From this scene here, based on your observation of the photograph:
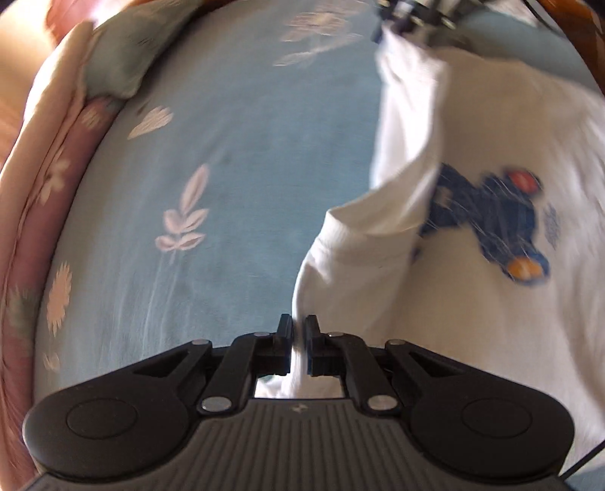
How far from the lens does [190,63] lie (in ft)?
1.720

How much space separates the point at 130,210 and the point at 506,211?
52.1 centimetres

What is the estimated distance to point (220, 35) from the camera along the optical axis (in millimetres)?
528

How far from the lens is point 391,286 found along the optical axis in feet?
0.545

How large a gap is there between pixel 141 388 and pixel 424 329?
0.664ft

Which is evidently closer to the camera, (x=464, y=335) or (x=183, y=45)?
(x=464, y=335)

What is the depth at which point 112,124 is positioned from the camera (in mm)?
564

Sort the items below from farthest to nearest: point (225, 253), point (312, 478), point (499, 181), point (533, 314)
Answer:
point (225, 253) → point (499, 181) → point (533, 314) → point (312, 478)

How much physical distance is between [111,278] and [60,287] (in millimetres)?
266

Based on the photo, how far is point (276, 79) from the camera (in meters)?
0.372

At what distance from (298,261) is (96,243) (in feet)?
1.395

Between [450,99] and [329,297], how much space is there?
0.857 feet

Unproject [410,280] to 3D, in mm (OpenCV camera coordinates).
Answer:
(91, 21, 219)

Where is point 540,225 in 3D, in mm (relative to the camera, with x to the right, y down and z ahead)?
(217, -26, 183)

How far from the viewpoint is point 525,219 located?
0.627 ft

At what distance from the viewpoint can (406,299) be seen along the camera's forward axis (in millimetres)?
215

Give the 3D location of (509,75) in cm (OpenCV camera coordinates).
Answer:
(25.2, -21.6, 21.3)

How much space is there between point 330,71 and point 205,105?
0.225m

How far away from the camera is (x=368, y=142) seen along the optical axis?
0.276 metres

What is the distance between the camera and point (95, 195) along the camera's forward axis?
506 millimetres

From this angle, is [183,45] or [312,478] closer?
[312,478]

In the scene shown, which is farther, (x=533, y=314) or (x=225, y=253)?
(x=225, y=253)

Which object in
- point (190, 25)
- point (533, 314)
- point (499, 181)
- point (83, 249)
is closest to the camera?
point (533, 314)
